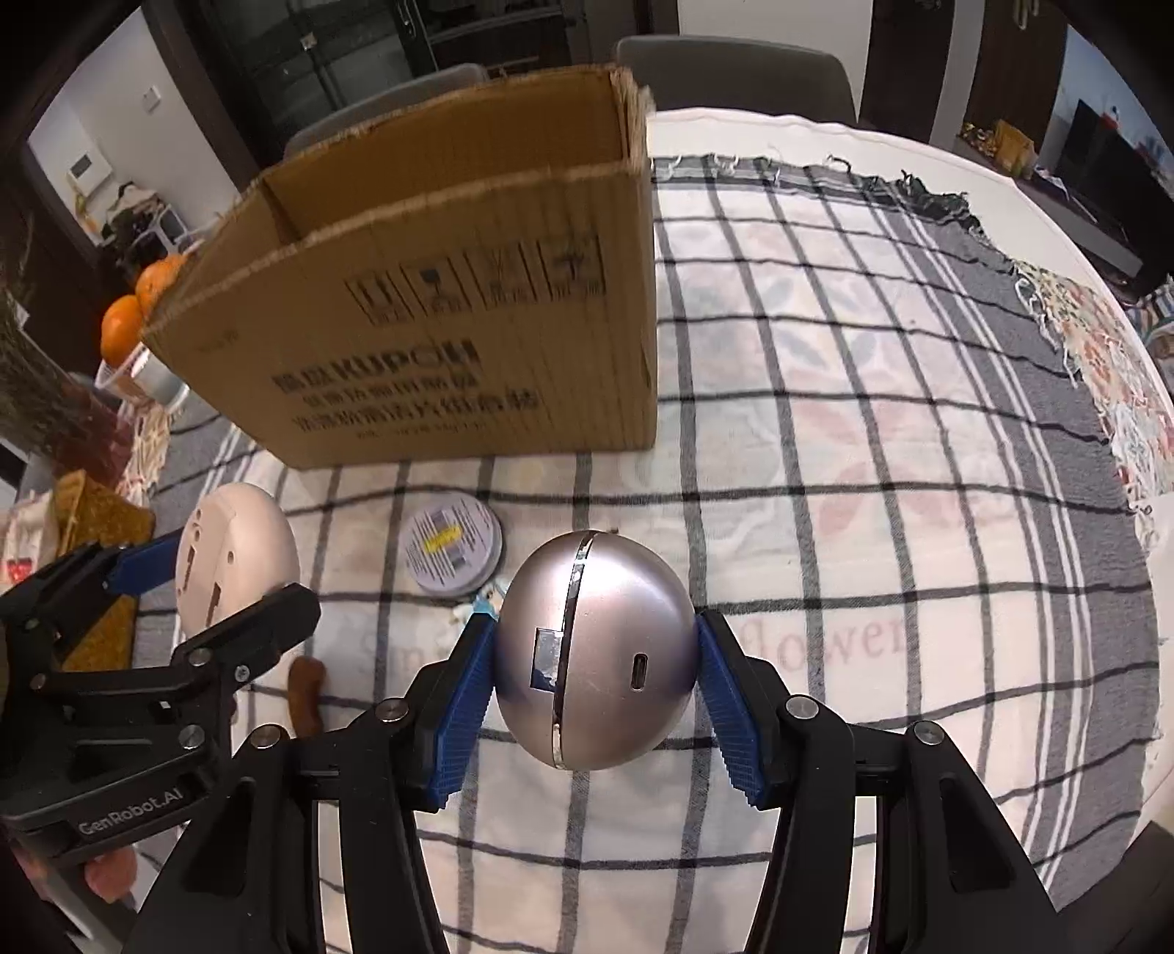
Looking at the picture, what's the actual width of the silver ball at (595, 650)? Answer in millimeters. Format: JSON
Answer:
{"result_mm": 50}
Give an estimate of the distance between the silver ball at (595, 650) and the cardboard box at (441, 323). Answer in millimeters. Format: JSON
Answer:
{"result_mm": 114}
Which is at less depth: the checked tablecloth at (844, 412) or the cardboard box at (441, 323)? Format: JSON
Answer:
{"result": "cardboard box"}
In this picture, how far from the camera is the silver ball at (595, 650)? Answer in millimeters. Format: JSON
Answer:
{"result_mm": 97}
